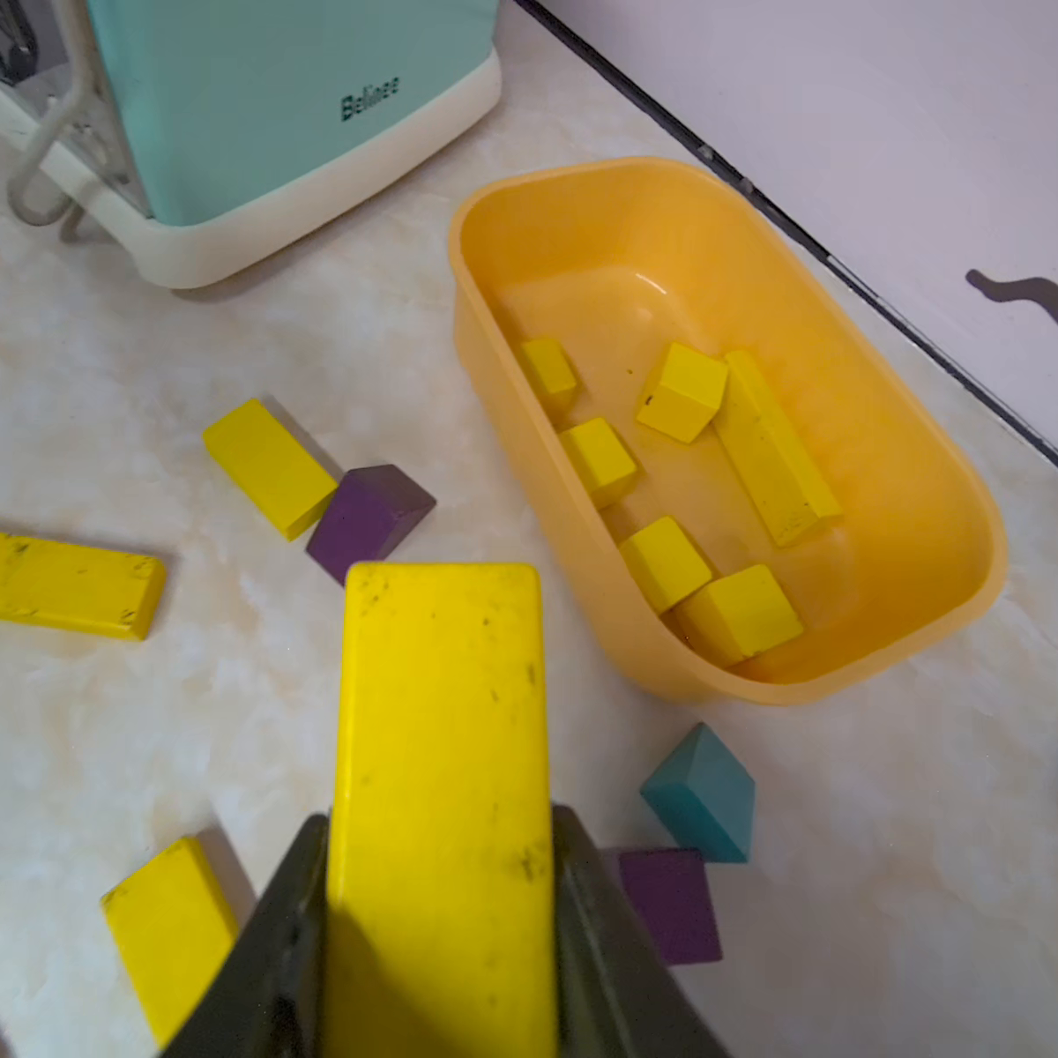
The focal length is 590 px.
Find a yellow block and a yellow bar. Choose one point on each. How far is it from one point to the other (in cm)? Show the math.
Yellow block: pixel (437, 964), depth ≈ 7.1 cm
Yellow bar: pixel (167, 909), depth ≈ 18.7 cm
Offset across the image ≈ 10.9 cm
Depth offset = 18.7 − 7.1 = 11.6 cm
Distance = √(offset across the image² + depth offset²) = √(10.9² + 11.6²) = 15.9 cm
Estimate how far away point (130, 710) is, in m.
0.225
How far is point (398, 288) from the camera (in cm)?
33.7
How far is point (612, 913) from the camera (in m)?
0.070
